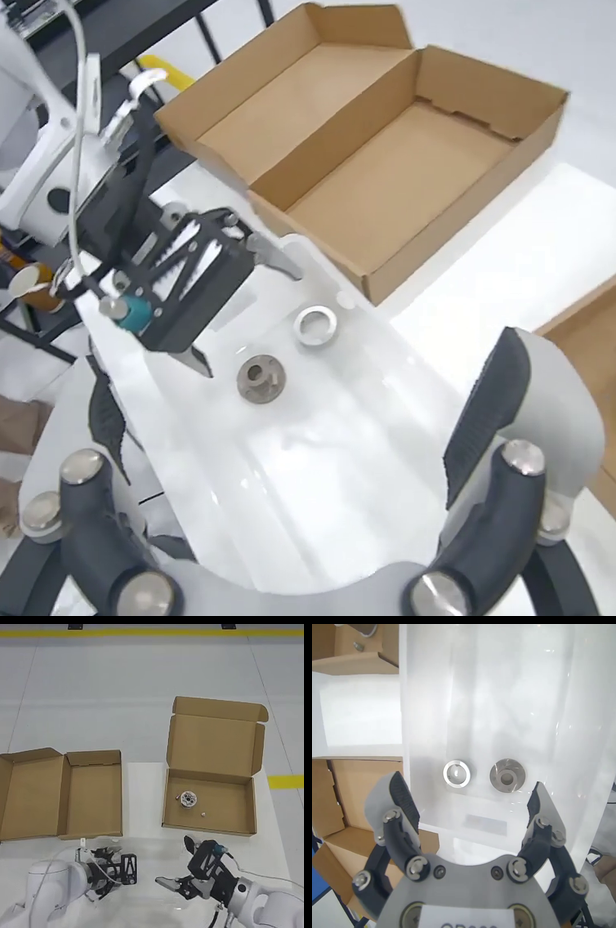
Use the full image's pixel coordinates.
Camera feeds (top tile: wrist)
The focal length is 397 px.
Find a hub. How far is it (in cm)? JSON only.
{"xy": [261, 381], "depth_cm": 41.3}
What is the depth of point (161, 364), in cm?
47.5
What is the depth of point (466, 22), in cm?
138.5
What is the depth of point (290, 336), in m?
0.450
